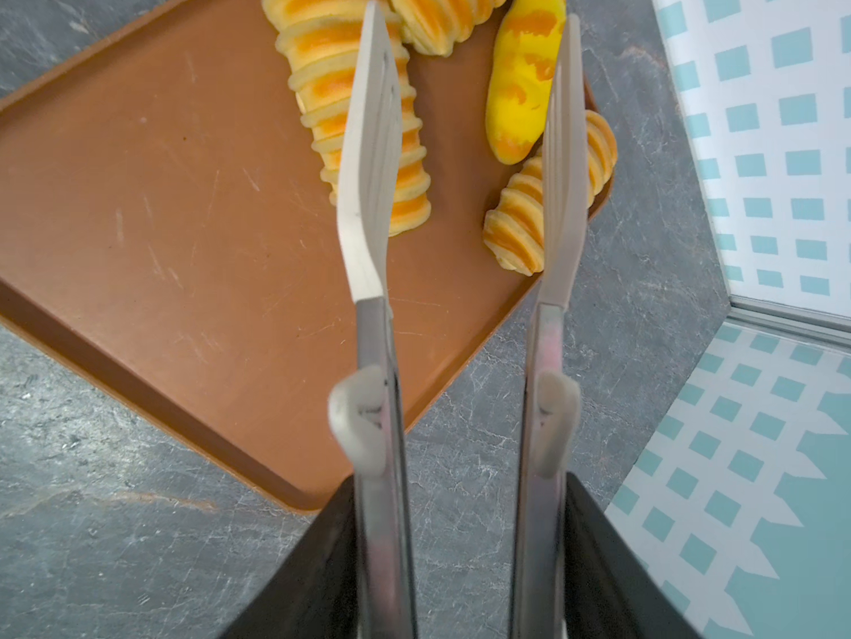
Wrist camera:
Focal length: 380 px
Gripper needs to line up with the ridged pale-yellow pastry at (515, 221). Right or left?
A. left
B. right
B
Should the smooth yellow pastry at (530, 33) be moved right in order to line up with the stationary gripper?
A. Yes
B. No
B
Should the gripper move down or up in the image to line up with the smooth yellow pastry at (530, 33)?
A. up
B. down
A
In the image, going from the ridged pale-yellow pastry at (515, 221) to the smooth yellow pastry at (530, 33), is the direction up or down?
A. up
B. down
A
